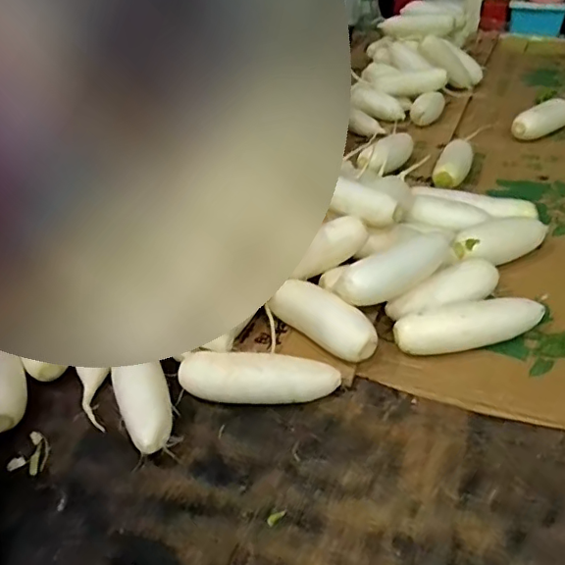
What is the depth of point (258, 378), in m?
0.65
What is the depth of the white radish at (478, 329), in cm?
73.1
